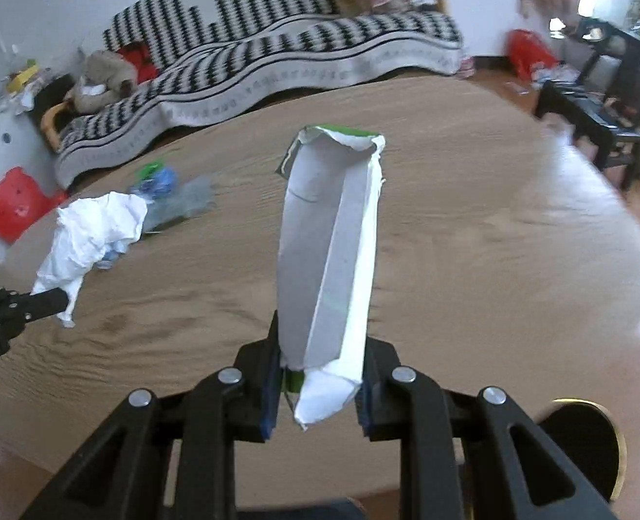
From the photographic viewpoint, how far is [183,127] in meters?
0.860

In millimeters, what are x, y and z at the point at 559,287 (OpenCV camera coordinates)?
(197, 26, 187)

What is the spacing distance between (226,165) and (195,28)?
1.208 m

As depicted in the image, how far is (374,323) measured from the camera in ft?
0.694

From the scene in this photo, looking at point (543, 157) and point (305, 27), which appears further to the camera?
point (305, 27)

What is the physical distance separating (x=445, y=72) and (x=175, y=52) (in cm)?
119.5

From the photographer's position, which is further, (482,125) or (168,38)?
(168,38)

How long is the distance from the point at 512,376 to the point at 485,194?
18.0cm

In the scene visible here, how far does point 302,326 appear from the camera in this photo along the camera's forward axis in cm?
9.1

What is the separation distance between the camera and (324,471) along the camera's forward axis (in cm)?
15.4

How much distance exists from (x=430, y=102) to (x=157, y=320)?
1.530 feet

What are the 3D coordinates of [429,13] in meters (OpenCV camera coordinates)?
(0.399, -0.878, 0.747)

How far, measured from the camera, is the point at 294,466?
0.159 m

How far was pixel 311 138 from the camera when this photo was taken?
0.133 meters

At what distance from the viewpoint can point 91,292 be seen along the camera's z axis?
0.294m

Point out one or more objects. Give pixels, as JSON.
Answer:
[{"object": "red stool", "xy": [16, 210]}, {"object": "dark side table", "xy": [608, 88]}]

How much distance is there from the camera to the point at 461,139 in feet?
1.068

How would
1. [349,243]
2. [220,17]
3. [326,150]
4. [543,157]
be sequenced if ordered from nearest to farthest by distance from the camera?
[349,243] → [326,150] → [543,157] → [220,17]
